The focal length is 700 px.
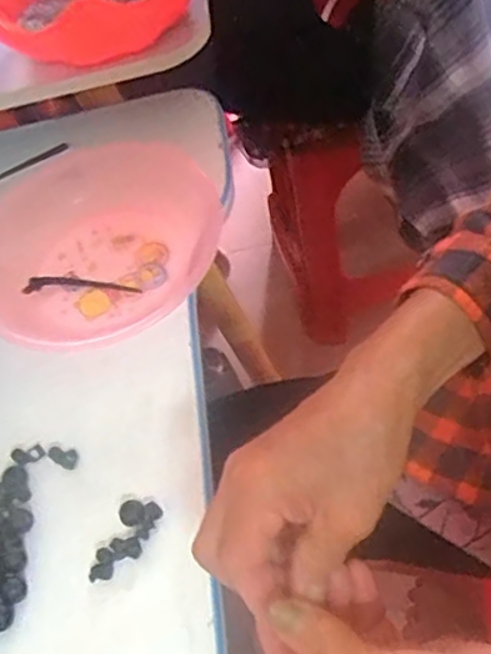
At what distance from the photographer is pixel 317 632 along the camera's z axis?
12.07 inches

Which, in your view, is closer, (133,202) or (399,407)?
(399,407)

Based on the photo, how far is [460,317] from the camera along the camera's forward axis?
0.34 m

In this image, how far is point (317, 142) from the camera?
911mm

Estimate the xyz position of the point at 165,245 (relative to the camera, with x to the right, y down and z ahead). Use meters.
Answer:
(-0.062, -0.063, 0.555)

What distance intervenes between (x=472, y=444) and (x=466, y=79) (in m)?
0.50

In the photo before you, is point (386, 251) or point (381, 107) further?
point (386, 251)

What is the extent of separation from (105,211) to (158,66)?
12.4 centimetres

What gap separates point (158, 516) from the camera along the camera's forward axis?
1.390 feet

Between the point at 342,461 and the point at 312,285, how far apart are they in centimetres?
79.4

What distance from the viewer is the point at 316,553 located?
321 millimetres

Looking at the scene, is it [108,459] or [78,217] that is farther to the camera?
[78,217]

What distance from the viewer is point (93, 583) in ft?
1.34

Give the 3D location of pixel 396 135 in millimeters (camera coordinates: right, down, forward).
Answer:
(179, -224, 823)

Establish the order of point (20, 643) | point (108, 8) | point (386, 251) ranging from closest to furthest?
point (20, 643), point (108, 8), point (386, 251)

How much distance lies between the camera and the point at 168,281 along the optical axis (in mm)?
530

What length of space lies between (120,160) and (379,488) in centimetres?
39.2

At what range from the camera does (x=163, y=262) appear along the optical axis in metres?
0.55

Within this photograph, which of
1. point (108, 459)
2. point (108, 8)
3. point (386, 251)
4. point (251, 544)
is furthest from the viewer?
point (386, 251)

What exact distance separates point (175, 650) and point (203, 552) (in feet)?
0.28

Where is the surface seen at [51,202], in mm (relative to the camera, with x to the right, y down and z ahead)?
(-157, -100, 586)

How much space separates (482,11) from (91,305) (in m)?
0.53

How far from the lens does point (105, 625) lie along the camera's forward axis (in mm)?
395
